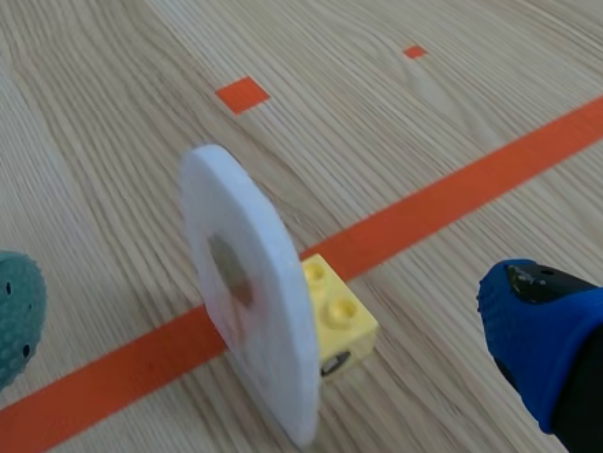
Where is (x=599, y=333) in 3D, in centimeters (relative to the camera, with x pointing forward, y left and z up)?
(7.8, -4.5, -1.6)

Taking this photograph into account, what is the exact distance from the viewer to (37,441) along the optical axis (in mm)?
156

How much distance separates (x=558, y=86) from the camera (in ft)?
0.84

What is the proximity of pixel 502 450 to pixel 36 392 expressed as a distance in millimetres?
144

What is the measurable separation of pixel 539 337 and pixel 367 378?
3.36 inches

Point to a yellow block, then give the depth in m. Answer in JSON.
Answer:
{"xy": [337, 319], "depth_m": 0.157}

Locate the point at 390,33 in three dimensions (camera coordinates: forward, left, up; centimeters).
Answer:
(28.5, -4.6, 10.0)

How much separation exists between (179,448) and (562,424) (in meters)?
0.11

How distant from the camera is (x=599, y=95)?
0.25 meters

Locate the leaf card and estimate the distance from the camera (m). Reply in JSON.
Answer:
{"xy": [253, 300], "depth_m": 0.121}

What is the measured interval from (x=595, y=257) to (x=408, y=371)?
0.09m

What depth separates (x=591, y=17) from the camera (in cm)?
29.3

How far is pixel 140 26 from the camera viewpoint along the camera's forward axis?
0.956 feet

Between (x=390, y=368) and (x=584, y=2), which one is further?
(x=584, y=2)

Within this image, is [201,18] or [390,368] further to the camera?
[201,18]

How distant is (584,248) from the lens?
0.20 meters

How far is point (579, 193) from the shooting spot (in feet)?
0.70

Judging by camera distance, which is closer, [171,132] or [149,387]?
[149,387]

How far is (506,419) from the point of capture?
157 mm
